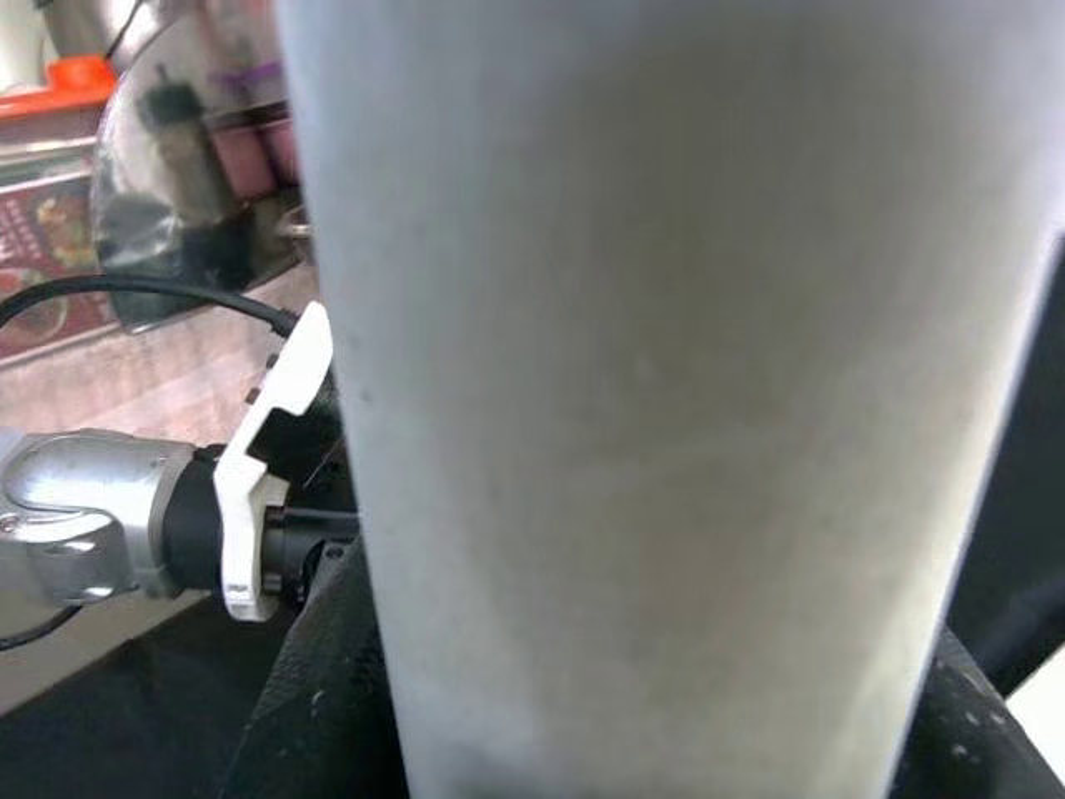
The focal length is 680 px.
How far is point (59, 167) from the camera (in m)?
0.758
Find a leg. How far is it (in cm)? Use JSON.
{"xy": [666, 365], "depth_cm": 4.9}
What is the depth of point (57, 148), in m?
0.756
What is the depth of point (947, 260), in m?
0.047
